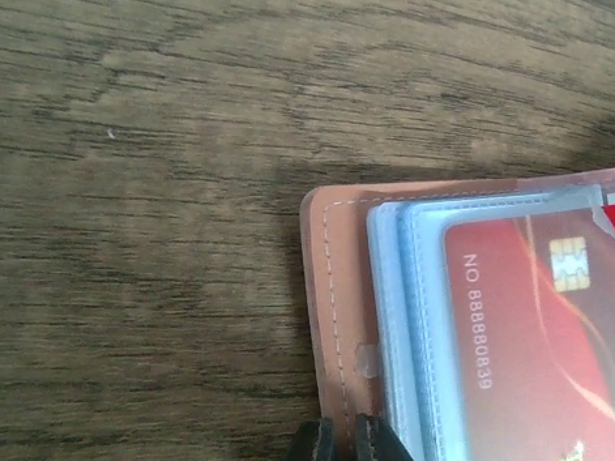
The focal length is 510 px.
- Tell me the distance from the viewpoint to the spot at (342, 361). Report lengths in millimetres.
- That's 97 mm.
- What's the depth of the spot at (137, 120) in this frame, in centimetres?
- Maybe 9.3 cm.
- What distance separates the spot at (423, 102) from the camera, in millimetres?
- About 117 mm from the camera.
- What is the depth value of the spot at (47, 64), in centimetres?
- Close to 8.9 cm.
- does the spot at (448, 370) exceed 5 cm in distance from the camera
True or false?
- true
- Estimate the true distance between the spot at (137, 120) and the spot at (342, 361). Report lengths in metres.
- That's roughly 0.057 m.
